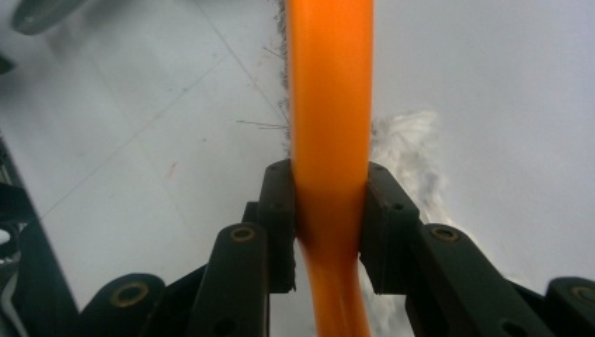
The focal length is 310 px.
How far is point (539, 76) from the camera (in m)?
0.157
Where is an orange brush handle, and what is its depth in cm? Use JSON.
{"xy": [329, 27], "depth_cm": 7.8}
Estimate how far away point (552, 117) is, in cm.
15.3
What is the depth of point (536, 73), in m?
0.157
